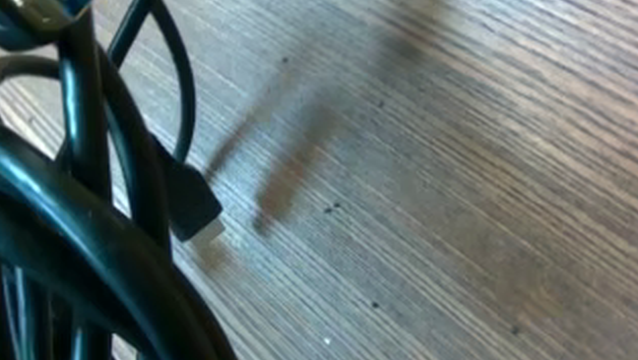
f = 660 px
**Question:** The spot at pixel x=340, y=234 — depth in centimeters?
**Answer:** about 23.4 cm

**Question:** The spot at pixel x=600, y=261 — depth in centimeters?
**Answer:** about 19.1 cm

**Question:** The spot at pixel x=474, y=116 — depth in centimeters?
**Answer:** about 20.6 cm

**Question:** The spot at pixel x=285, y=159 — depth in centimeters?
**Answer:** about 24.4 cm

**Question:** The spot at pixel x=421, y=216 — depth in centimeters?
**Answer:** about 21.7 cm

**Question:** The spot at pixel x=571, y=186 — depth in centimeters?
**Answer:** about 19.3 cm

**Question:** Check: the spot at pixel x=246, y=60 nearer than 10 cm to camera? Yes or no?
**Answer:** no

